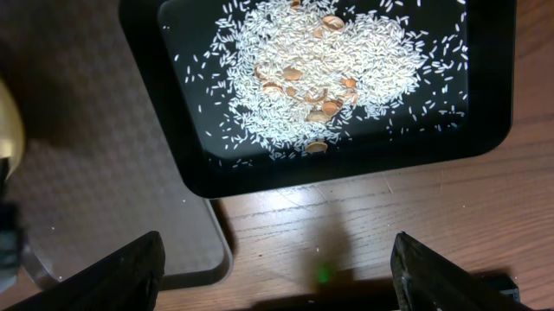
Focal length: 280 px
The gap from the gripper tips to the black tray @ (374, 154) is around 19cm.
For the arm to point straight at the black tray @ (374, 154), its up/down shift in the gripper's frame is 4cm down.
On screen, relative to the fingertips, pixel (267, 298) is lower.
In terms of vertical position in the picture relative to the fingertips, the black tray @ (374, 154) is further up.
